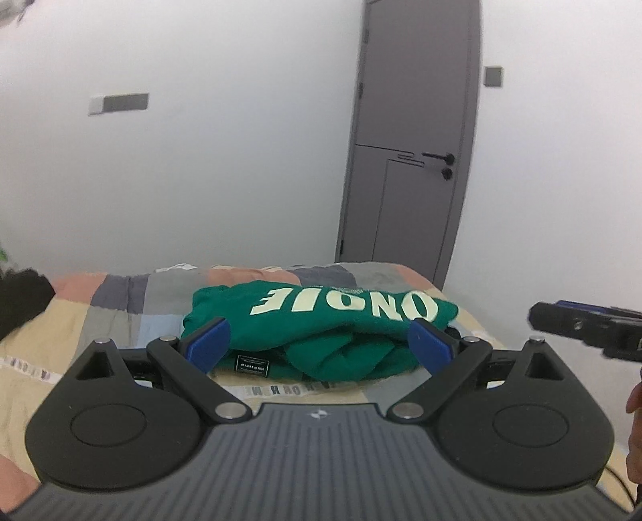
Query: what is distance of pixel [211, 247] to the camera
Result: around 1.77 metres
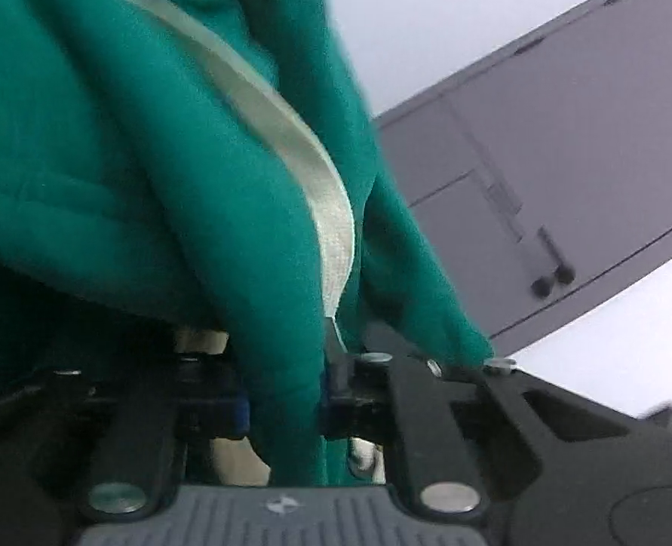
Query: what is distance of pixel [464, 222] to the camera
Result: around 1.56 metres
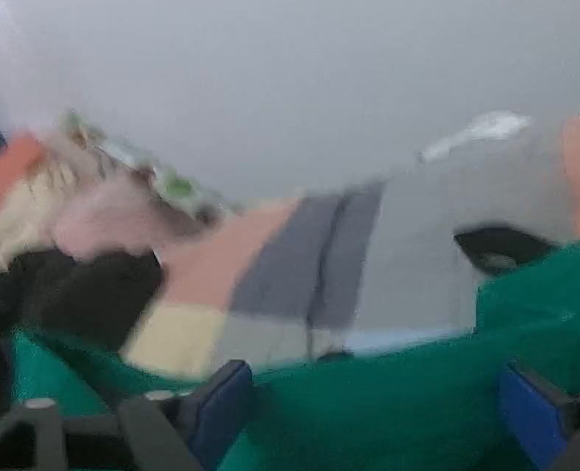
Query: what is distance of pixel [445, 243] to the camera
Result: around 0.35 metres
